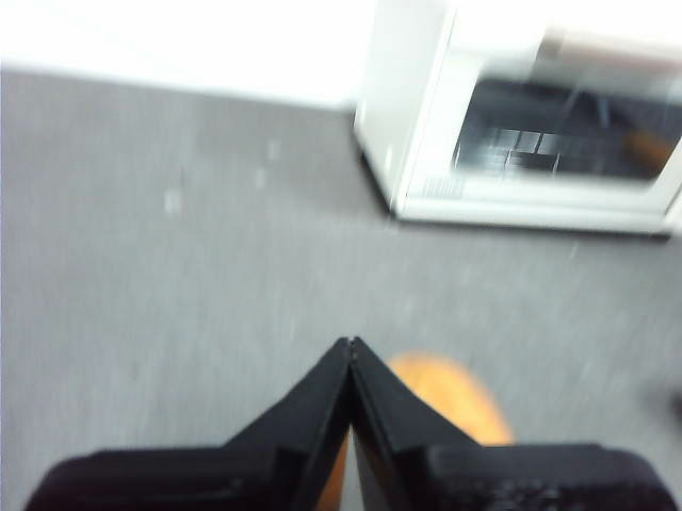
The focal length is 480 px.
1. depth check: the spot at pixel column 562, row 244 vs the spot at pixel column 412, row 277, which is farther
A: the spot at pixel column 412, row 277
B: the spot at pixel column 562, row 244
B
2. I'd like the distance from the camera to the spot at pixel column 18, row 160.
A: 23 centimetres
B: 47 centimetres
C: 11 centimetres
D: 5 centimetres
B
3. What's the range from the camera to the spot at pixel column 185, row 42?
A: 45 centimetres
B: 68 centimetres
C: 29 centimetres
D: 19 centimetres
B
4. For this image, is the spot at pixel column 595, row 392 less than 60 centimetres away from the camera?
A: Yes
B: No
A
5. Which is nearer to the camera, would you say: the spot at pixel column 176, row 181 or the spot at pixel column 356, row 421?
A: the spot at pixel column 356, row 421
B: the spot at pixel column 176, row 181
A
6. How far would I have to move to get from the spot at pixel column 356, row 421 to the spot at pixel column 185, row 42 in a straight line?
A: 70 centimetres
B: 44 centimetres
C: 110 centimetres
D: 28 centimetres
A
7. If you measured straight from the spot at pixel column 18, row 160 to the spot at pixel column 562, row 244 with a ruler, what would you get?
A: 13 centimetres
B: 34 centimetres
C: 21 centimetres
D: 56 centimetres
D
